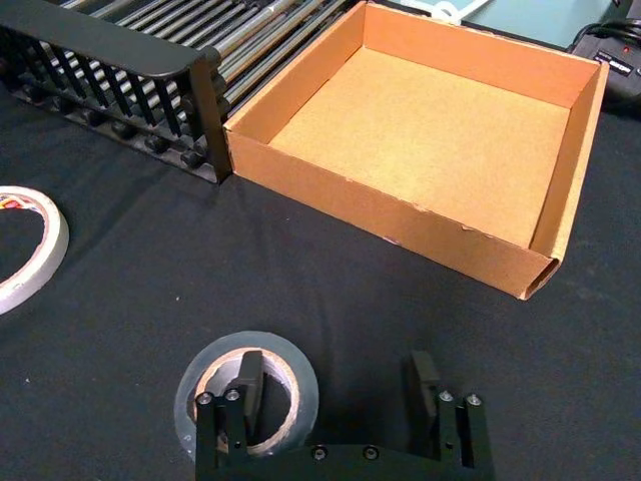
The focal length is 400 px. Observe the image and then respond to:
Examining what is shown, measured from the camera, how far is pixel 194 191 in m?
0.260

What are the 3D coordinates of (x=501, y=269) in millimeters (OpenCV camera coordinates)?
(93, 12, 206)

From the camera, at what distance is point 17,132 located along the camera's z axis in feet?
0.967

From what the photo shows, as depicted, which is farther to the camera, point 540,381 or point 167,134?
point 167,134

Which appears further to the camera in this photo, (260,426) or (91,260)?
(91,260)

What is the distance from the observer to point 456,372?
19.1 cm

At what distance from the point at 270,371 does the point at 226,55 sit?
0.189m

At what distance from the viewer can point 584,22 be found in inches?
13.83

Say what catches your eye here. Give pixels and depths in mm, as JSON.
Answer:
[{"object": "silver tape", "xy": [293, 367], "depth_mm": 181}]

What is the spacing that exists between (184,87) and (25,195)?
127 millimetres

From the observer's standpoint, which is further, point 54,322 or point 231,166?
point 231,166

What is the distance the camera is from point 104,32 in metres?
0.213

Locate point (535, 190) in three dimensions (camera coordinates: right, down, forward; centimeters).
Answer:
(14.2, -3.7, 26.2)

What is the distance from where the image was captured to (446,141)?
29.1 centimetres

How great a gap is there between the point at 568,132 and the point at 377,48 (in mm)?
181

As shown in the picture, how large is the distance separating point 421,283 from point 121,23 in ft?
1.206

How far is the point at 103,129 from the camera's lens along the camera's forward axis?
290 millimetres

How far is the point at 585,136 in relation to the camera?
9.33 inches
